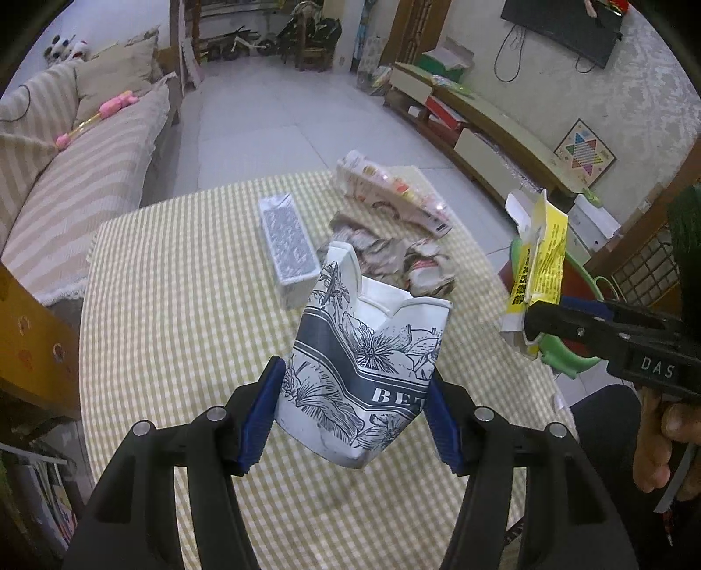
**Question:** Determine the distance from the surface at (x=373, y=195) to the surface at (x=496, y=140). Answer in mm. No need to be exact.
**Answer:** approximately 1179 mm

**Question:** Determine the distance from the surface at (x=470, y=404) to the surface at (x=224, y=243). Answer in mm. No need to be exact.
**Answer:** approximately 291 mm

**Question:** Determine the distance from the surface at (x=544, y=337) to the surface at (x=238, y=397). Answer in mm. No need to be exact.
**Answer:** approximately 339 mm

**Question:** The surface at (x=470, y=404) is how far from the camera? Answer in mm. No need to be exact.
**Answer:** approximately 80 mm

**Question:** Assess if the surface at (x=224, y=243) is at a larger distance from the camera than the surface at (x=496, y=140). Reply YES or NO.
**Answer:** NO

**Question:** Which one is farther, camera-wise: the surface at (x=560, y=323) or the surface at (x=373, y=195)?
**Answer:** the surface at (x=373, y=195)

